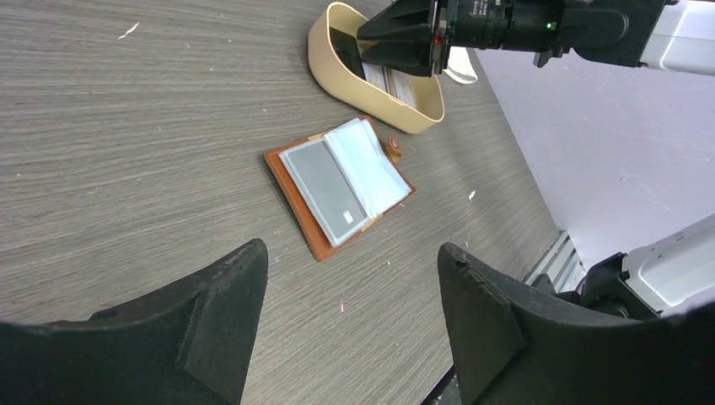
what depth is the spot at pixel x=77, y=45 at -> approximately 24.0 cm
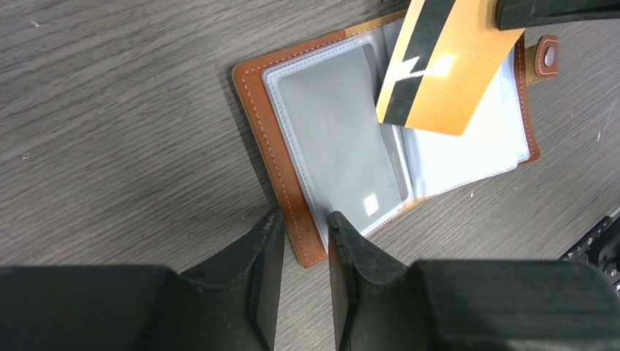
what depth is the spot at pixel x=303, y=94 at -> approximately 13.2 cm
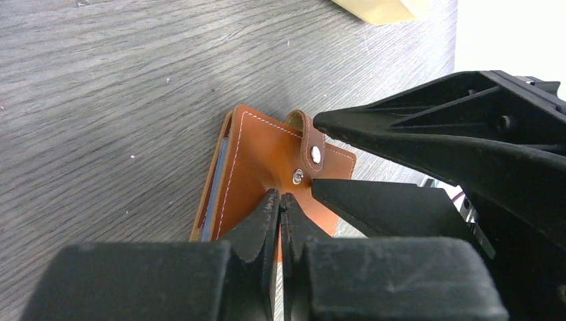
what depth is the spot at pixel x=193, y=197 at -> approximately 13.0 cm
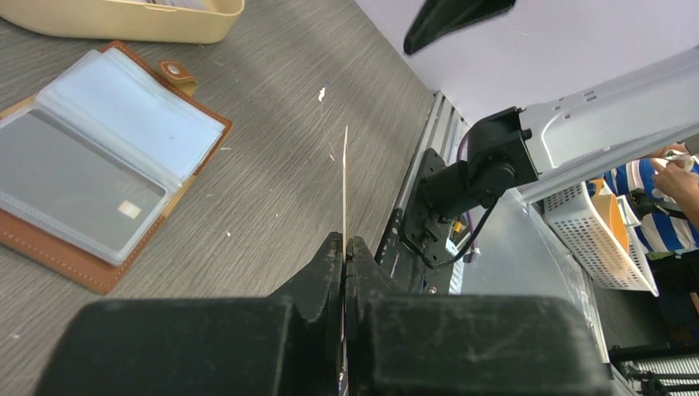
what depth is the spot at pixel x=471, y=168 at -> approximately 39.9 cm
